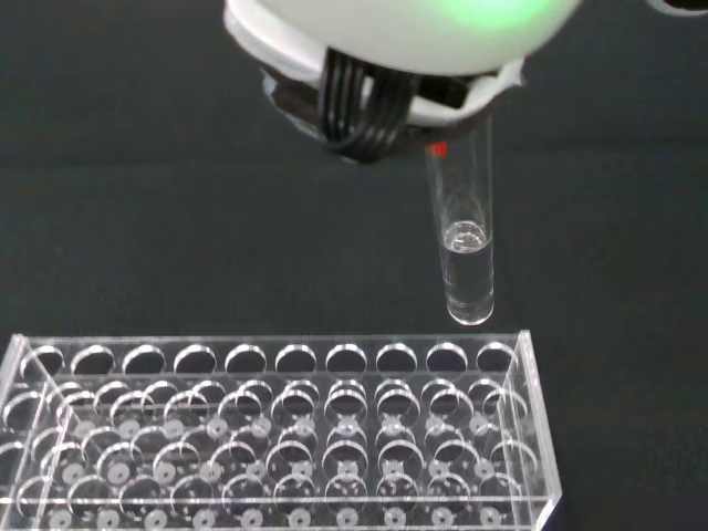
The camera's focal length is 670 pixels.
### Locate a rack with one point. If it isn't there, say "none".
(277, 431)

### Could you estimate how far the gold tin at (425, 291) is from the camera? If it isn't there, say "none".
none

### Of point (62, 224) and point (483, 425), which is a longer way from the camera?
point (62, 224)

